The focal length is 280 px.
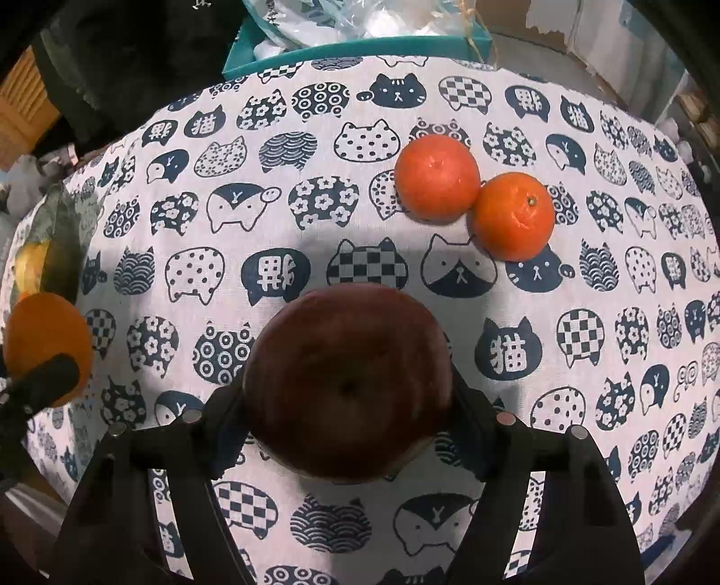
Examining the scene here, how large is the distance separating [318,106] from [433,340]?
0.576 feet

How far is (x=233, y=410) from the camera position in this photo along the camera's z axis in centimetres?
7.8

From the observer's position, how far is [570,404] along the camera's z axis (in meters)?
0.10

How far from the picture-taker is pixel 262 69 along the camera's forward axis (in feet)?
0.81

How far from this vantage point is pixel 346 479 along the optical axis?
0.07 m

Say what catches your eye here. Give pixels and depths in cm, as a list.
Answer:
- dark red apple (348,382): 7.1 cm

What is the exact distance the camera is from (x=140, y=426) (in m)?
0.12

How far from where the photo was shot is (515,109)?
0.15 metres

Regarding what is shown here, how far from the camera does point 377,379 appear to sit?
0.07m

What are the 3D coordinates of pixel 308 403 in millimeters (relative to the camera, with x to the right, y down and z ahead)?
(-11, 31, 71)

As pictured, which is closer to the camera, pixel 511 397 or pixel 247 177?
pixel 511 397

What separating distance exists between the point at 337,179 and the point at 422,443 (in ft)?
0.47

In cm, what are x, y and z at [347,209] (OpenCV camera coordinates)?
(0.0, -4.7, 15.3)

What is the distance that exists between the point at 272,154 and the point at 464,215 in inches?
5.05

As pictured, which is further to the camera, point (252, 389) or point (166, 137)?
point (166, 137)

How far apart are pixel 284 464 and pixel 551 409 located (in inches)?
5.19

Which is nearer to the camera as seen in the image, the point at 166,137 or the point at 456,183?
the point at 456,183

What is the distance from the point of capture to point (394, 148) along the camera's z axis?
157 mm
